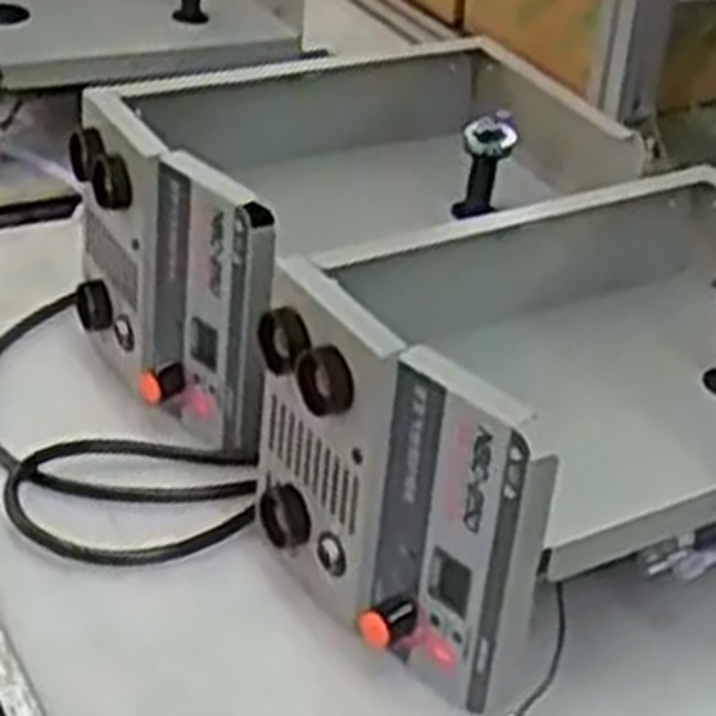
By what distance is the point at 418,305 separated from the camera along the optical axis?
2.455ft

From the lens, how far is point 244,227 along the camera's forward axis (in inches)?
29.50

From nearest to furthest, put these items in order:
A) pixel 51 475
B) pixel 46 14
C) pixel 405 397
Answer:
pixel 405 397
pixel 51 475
pixel 46 14

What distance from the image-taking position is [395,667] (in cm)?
68.9

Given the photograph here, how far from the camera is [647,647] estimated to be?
2.362 ft

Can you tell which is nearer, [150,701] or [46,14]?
[150,701]

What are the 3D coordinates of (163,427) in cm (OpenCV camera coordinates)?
(-10.7, 3.8, 81.7)

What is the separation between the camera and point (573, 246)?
792 millimetres

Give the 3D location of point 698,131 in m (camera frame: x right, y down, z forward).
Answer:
(0.284, -0.190, 1.254)

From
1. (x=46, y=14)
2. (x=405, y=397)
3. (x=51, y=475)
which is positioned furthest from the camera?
(x=46, y=14)

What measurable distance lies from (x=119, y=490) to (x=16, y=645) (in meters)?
0.12

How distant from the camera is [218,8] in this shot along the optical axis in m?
1.18

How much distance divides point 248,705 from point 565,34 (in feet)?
2.50

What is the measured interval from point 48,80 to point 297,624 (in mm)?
557

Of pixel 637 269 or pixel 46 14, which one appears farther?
pixel 46 14

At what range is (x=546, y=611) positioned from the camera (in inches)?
27.26

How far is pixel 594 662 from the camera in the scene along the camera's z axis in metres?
0.70

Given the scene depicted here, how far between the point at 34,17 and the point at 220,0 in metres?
0.15

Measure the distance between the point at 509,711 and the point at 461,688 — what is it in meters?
0.03

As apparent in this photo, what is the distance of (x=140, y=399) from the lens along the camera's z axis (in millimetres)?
821

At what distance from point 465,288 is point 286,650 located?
0.20 m

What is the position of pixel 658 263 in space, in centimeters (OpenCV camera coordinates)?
(16.6, -5.2, 83.1)

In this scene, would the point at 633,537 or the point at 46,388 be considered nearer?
the point at 633,537
